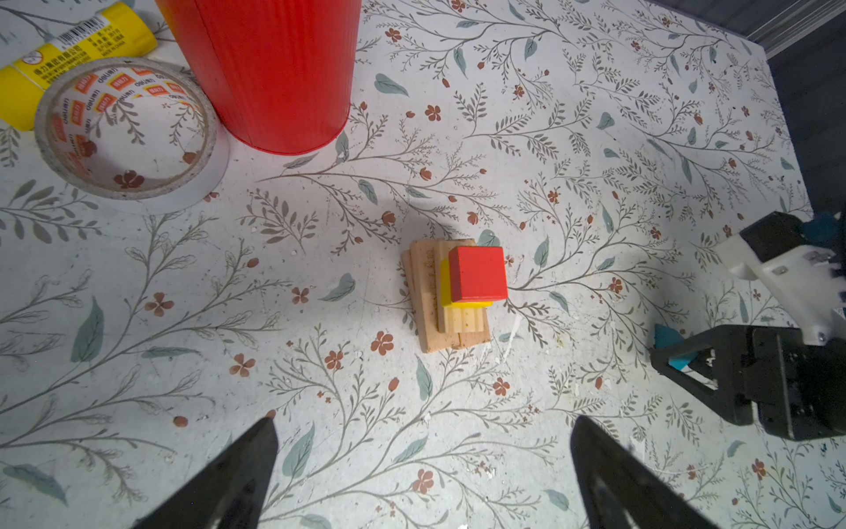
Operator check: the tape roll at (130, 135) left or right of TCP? left
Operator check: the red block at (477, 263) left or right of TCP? right
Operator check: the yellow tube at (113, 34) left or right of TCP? left
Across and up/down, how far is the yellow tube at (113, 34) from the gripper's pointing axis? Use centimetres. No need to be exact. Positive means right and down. -20, -13
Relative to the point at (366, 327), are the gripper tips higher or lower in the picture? Lower
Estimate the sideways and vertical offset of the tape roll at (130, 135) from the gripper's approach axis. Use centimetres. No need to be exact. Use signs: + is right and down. -20, -7
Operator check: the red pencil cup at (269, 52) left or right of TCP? left
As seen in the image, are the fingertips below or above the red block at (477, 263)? Below
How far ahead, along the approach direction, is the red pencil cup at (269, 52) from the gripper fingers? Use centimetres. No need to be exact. 12
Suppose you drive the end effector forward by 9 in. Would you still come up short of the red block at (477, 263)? No
